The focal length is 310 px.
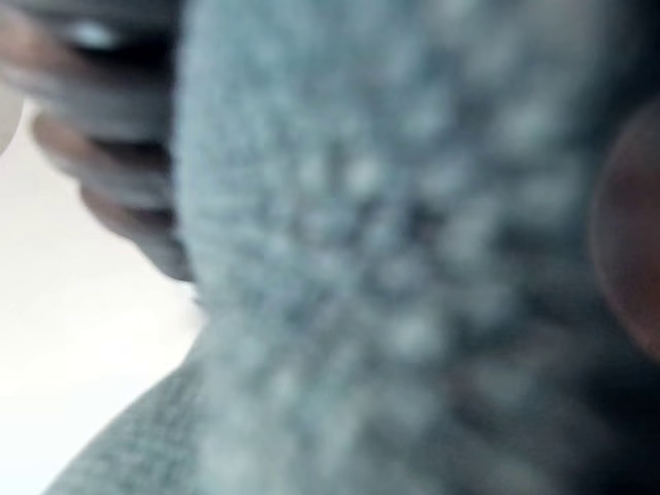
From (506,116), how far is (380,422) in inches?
2.58

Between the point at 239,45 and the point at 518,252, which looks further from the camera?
the point at 239,45

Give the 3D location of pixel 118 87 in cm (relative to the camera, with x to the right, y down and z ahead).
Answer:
(-3.3, -2.8, 4.9)

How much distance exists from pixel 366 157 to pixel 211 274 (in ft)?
0.123

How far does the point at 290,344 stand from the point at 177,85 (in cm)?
5.5

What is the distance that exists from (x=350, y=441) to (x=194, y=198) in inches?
2.34

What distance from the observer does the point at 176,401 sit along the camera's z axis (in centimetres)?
6.3

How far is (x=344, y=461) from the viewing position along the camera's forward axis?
0.064 meters

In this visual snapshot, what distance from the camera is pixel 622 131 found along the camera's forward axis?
0.038 m

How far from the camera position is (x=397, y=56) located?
0.064 metres

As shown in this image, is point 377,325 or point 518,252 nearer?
point 518,252

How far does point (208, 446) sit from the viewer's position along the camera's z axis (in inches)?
2.80

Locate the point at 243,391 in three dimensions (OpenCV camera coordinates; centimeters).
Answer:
(-1.9, 3.1, 7.3)

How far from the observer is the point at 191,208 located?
0.205 feet

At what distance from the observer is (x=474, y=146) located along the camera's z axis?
0.061 metres

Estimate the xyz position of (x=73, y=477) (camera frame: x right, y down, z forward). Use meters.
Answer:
(-0.072, 0.063, 0.087)

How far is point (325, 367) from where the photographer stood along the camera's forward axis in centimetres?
6.8

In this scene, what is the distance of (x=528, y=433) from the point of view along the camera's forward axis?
6.2 centimetres

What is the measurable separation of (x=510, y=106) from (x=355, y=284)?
4.6 centimetres

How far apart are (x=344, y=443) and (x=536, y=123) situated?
0.066 m

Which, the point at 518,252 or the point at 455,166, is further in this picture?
the point at 455,166
